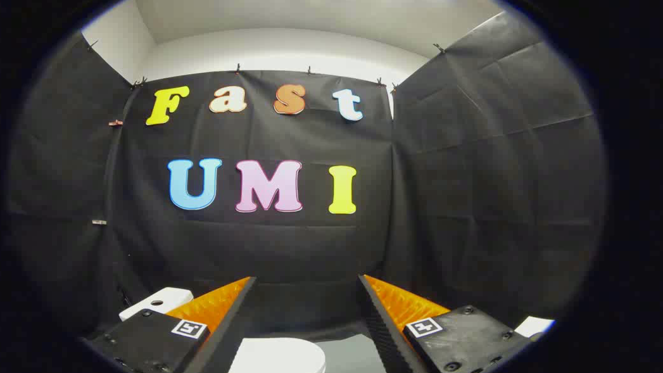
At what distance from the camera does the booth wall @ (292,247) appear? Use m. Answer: Approximately 1.011m.
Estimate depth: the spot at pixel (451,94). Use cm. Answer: Approximately 83.6cm.
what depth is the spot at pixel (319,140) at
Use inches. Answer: Approximately 46.5in.
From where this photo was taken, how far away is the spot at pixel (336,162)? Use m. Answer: Approximately 1.175m.
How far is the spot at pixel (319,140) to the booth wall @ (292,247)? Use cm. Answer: Approximately 70.2cm.
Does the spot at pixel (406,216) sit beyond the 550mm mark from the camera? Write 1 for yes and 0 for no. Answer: 1
